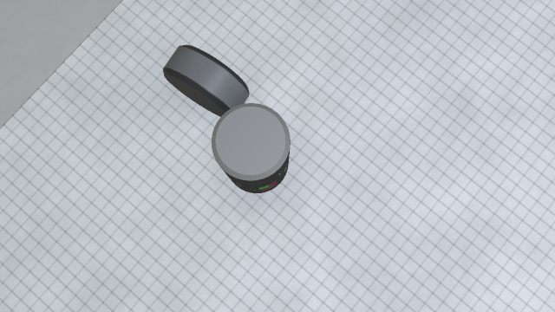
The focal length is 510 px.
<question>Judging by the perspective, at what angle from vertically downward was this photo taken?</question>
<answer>approximately 9 deg</answer>
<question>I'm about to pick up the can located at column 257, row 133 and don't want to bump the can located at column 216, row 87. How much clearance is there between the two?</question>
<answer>approximately 0.5 inches</answer>
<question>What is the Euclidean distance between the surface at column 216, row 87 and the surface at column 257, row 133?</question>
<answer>approximately 3.1 inches</answer>
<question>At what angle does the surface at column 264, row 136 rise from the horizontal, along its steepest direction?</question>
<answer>approximately 0 deg</answer>
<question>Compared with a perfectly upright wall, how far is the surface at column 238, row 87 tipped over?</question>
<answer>approximately 33 deg</answer>
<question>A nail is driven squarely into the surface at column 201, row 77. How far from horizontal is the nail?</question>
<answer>approximately 82 deg</answer>
